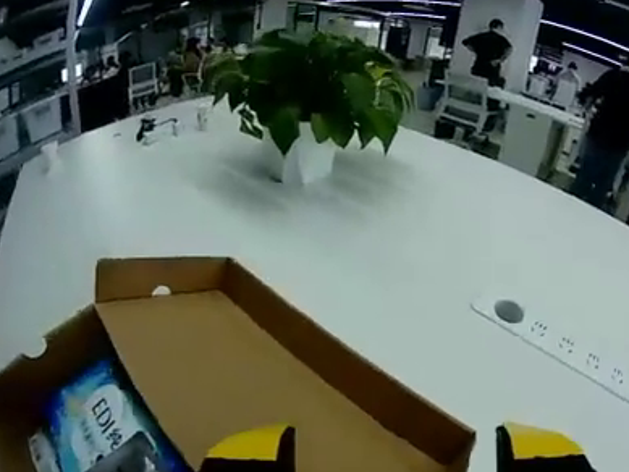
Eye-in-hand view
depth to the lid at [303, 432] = 21.2cm
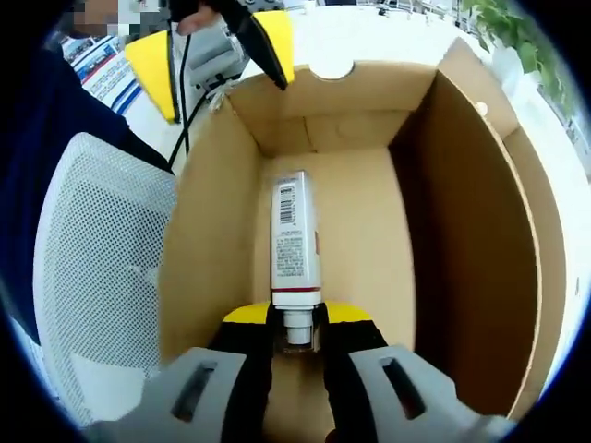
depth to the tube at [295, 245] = 11.5cm
